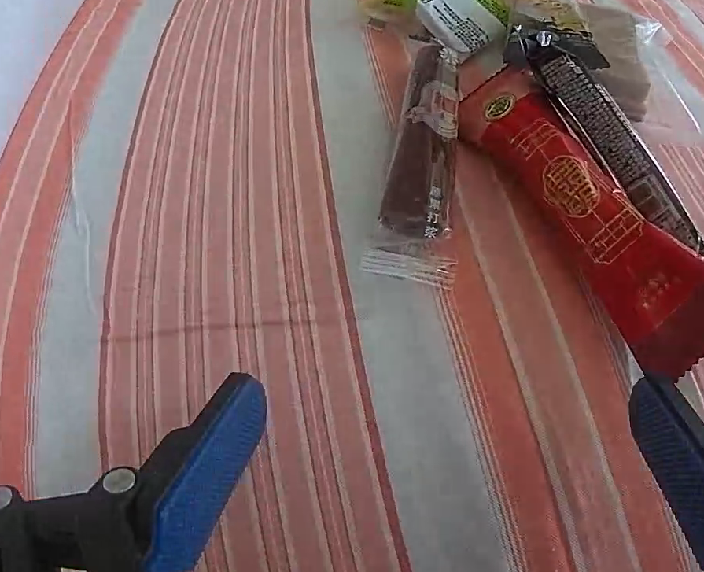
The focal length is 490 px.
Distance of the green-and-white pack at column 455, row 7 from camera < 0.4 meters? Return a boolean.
true
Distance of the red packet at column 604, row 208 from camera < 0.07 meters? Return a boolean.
false
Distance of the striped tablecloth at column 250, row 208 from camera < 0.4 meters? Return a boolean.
true
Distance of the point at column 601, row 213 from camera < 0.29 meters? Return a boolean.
true
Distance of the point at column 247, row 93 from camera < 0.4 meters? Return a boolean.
true
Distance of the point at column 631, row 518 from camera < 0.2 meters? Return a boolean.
true
